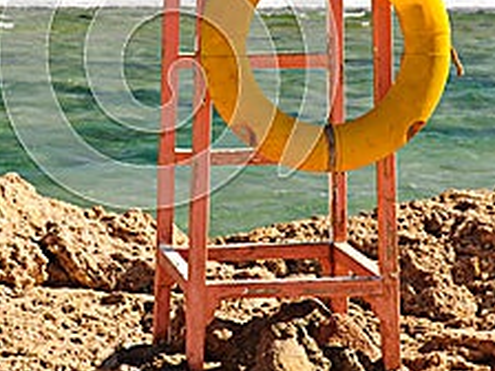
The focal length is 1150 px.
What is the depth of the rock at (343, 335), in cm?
366.8
